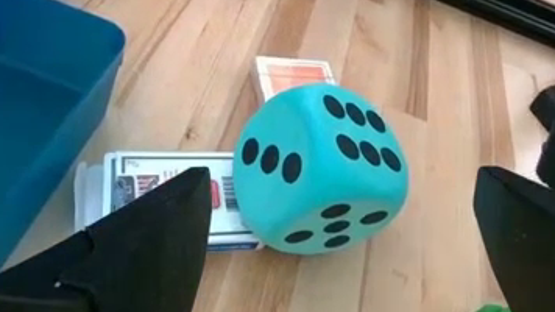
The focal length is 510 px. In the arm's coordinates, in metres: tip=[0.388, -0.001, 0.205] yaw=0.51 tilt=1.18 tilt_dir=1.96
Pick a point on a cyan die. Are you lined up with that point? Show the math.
Cyan die: pixel (318, 169)
Where the gripper would land if lowered vertically: below the picture
Offset right in the picture ≈ 0.032 m
Offset up in the picture ≈ 0.106 m
Picture right, in the arm's axes = (cos(yaw), sin(yaw)) = (cos(0.51), sin(0.51)) = (0.873, 0.488)
Picture up, in the arm's axes = (-sin(yaw), cos(yaw)) = (-0.488, 0.873)
Move = offset right × picture right + offset up × picture up = 0.032 × (0.873, 0.488) + 0.106 × (-0.488, 0.873) = (-0.024, 0.108) m
Target = tip + move = (0.388, -0.001) + (-0.024, 0.108) = (0.364, 0.107) m
Length of the move = √((-0.024)² + 0.108²) = 0.111 m
Lined up (within 0.02 m)? 0.111 ≥ 0.02, so no
